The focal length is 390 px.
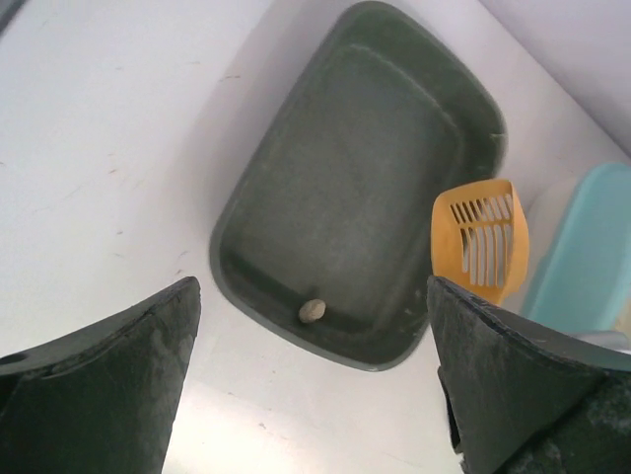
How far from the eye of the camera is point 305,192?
430 mm

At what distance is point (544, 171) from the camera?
22.70 inches

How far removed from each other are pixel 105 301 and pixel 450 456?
1.563 ft

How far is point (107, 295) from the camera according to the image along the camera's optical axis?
1.182 ft

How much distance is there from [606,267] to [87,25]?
22.93 inches

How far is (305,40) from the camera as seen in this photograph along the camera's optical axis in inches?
16.91

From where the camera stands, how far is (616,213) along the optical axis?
1.438 ft

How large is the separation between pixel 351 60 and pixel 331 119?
7.6 centimetres

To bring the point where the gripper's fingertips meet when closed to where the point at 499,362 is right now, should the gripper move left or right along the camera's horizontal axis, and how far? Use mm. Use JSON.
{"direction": "right", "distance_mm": 45}

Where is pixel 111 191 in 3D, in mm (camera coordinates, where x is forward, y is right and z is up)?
(360, -195, 44)

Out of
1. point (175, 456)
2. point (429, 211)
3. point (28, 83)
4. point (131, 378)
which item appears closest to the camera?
point (131, 378)

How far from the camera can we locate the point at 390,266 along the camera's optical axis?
47.4 centimetres

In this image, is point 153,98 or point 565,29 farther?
point 565,29

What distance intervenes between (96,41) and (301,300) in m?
0.324

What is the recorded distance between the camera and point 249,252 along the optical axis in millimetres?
408

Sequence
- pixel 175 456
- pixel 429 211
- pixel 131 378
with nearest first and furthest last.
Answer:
pixel 131 378 → pixel 175 456 → pixel 429 211

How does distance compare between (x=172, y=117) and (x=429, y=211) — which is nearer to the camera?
(x=172, y=117)

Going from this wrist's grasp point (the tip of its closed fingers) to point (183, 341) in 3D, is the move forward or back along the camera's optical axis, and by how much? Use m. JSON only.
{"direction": "back", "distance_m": 0.019}

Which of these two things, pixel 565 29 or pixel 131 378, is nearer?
pixel 131 378

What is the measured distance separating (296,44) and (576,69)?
1.396 ft

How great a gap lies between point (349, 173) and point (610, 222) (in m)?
0.306

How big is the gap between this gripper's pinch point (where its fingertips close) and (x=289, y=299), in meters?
0.281

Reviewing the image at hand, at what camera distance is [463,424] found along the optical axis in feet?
0.372

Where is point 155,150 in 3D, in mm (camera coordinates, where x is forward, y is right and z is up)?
(373, -160, 85)

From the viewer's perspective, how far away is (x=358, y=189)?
45.5 centimetres

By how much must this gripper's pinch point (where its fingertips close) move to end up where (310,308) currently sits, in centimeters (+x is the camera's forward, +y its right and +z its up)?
(27.0, -0.7, -5.9)

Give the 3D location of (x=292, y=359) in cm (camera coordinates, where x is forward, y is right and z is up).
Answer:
(43.1, -2.9, -13.7)
